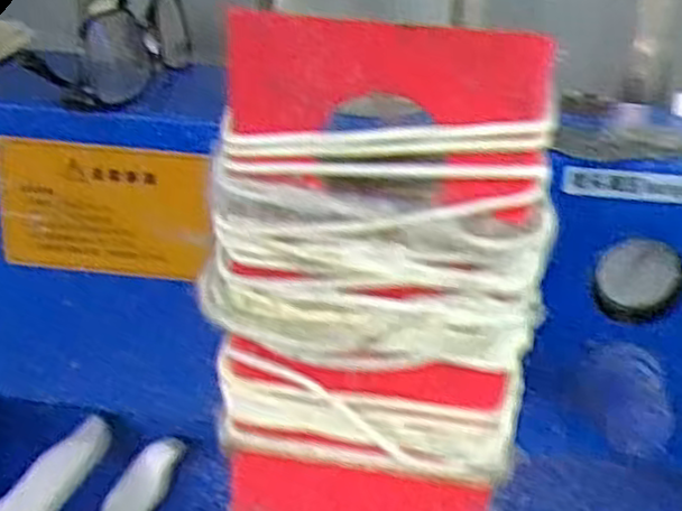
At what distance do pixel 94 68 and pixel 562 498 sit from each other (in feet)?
1.270

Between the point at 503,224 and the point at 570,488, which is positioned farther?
the point at 570,488

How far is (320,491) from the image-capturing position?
0.190 meters

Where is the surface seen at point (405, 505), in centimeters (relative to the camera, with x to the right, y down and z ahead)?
(1.4, 5.6, 19.1)

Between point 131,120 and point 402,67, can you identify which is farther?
point 131,120

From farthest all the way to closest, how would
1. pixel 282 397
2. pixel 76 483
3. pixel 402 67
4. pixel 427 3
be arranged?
pixel 76 483 > pixel 427 3 > pixel 282 397 > pixel 402 67

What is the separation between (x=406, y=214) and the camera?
6.27 inches

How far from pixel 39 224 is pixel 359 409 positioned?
0.840ft

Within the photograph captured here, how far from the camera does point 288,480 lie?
19.0cm

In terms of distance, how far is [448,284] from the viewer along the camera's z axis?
16.6cm

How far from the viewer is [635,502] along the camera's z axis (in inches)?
21.79

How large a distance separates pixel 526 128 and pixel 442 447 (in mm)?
69

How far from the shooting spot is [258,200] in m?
0.163

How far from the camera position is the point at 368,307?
167mm

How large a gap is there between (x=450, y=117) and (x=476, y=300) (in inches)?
1.43

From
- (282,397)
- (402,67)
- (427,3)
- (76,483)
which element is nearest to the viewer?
(402,67)

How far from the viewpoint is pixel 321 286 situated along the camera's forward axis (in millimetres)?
170

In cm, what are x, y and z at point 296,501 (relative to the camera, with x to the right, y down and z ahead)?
(-1.0, 5.5, 19.2)

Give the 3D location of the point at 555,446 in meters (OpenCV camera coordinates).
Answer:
(0.136, 0.121, 0.535)

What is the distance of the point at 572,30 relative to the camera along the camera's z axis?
59.3 cm

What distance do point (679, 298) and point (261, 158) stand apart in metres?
0.275

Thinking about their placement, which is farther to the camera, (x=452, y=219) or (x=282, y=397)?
(x=282, y=397)
